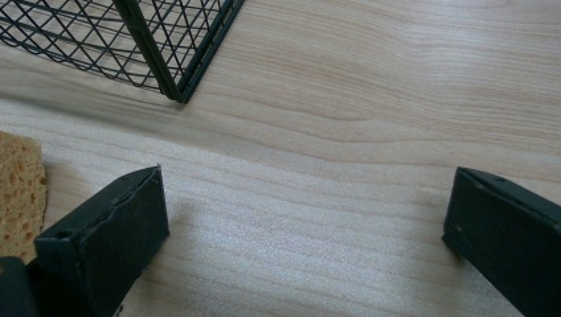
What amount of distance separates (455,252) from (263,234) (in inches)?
2.44

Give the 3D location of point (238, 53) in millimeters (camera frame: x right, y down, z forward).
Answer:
(-19, -48, 132)

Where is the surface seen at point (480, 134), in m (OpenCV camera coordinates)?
(0.079, -0.009, 0.112)

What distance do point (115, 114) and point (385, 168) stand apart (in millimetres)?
109

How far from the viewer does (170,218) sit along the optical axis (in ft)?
0.320

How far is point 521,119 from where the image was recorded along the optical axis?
0.376 ft

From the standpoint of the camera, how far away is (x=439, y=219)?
9.7 centimetres

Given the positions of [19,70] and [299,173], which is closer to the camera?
[299,173]

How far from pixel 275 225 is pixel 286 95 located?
5.5cm

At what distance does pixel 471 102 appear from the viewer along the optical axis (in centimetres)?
11.9

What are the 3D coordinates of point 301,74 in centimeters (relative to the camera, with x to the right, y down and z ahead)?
(0.9, -3.7, 12.6)

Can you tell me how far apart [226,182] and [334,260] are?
45 millimetres

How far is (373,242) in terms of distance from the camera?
0.306 ft

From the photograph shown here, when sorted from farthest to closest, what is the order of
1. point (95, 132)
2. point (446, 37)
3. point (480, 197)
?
point (446, 37)
point (95, 132)
point (480, 197)

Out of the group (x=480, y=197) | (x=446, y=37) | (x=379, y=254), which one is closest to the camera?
(x=480, y=197)

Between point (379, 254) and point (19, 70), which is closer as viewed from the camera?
point (379, 254)

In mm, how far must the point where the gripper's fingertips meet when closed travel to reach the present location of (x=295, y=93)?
35

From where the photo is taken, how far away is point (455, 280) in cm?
8.8

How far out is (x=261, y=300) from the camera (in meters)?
0.086

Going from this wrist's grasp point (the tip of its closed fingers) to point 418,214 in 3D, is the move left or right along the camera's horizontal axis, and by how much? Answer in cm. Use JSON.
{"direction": "right", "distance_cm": 3.8}

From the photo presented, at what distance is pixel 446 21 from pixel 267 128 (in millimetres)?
107

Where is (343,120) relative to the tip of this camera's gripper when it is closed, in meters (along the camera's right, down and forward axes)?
(0.016, -0.021, 0.003)

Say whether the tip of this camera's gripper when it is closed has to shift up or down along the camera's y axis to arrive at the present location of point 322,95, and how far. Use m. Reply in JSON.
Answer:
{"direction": "up", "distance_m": 0.033}

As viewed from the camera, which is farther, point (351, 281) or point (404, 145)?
point (404, 145)

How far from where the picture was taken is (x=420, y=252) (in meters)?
0.092

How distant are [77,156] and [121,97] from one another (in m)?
0.030

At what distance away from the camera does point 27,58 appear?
0.431ft
